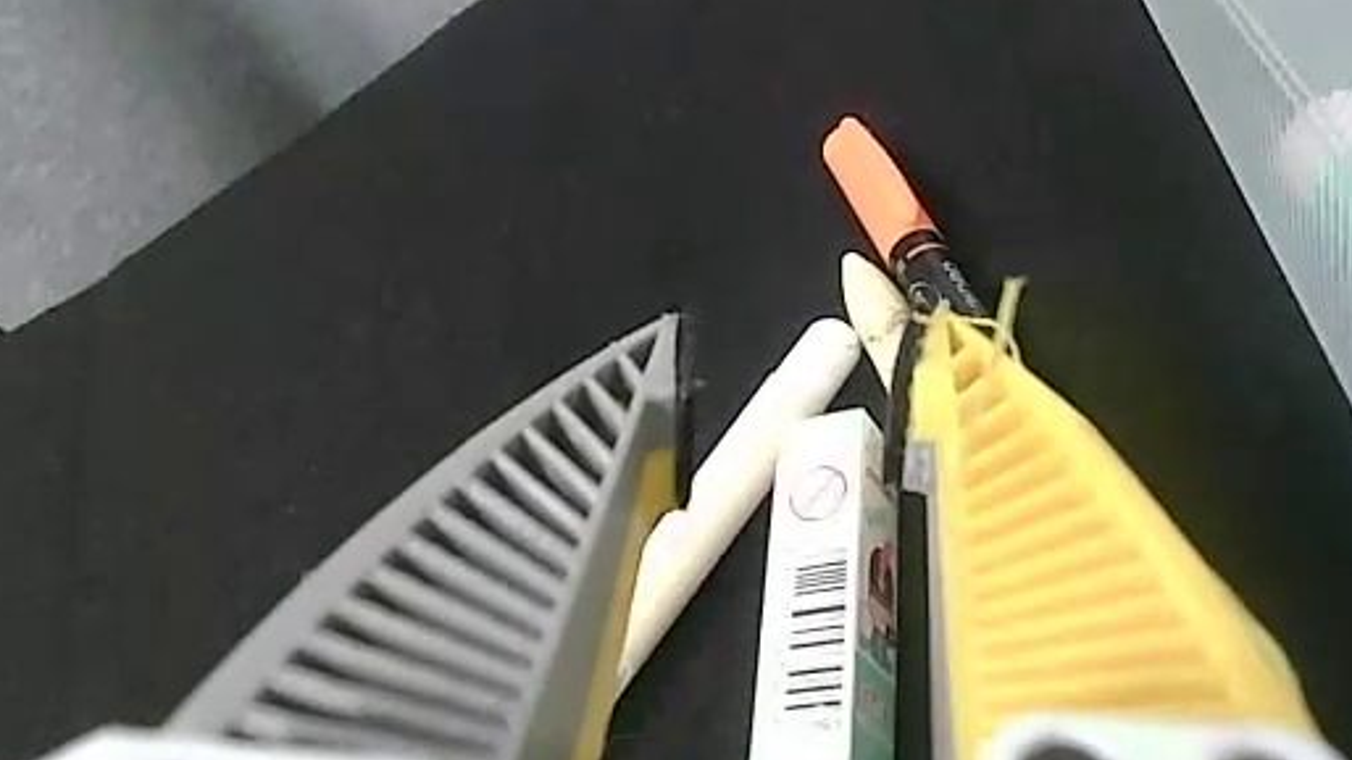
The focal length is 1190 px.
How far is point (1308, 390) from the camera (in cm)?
19.3
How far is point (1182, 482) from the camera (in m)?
0.191
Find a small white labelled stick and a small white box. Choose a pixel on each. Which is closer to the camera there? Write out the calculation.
Small white labelled stick: at (722, 503), depth ≈ 20.7 cm
Small white box: at (819, 753), depth ≈ 16.8 cm
Depths: 16.8 < 20.7
Closer: small white box
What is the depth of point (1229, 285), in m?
0.215
